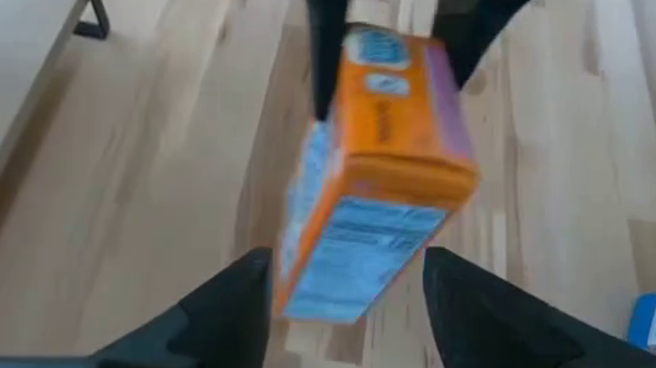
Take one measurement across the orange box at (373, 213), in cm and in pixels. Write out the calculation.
Physical size: about 12.8 cm
Opposite edges: (338, 322), (430, 39)
Size in pixels = sqrt((430 - 338)^2 + (322 - 39)^2) = 298 px
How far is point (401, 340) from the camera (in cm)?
26.5
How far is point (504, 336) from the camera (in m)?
0.072
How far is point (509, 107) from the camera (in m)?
0.350
